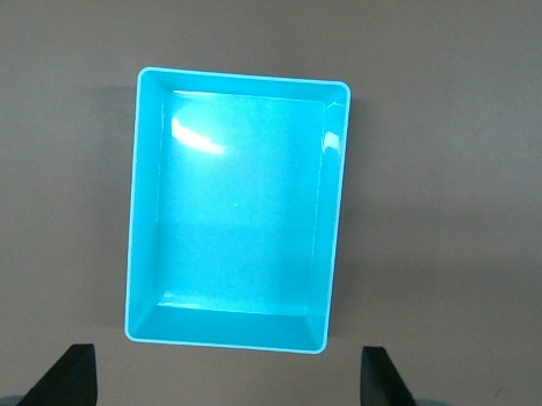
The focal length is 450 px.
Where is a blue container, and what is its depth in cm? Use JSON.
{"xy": [237, 208], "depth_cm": 62.0}
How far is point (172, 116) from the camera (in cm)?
60.8
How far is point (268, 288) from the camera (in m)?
0.631
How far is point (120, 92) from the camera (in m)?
0.602
